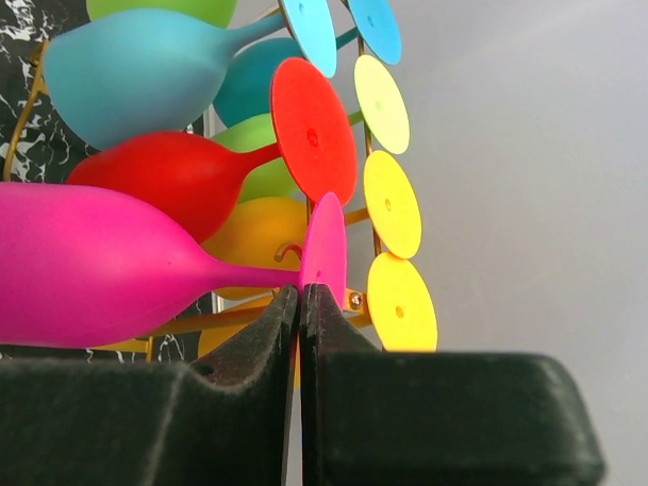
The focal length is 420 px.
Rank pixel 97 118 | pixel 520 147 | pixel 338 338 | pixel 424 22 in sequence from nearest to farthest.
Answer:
1. pixel 338 338
2. pixel 97 118
3. pixel 520 147
4. pixel 424 22

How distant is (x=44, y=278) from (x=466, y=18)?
474mm

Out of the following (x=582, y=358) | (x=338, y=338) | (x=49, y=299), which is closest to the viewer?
(x=338, y=338)

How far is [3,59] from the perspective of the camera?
41.3 cm

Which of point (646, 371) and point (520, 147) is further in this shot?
point (520, 147)

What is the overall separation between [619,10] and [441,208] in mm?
232

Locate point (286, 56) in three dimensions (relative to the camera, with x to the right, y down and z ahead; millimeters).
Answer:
(-32, -159, 355)

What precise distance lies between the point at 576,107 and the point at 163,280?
382 millimetres

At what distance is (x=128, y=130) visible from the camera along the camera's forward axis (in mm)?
255

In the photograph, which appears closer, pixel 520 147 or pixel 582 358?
pixel 582 358

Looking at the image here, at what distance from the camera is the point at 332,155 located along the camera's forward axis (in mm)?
217

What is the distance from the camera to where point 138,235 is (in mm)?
170

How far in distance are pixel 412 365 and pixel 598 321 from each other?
1.247 ft

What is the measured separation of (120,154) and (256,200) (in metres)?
0.121

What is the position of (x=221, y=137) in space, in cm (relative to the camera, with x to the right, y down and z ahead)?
(-9.0, -9.3, 36.8)

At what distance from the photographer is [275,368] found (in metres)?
0.079

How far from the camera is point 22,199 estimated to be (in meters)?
0.166

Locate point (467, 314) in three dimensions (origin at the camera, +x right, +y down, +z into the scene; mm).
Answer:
(140, 69, 406)

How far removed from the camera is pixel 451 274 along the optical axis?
42.0cm

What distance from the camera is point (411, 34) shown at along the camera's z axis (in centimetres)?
49.3

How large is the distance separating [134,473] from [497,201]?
41.9cm

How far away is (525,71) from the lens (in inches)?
15.96

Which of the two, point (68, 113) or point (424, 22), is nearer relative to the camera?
point (68, 113)
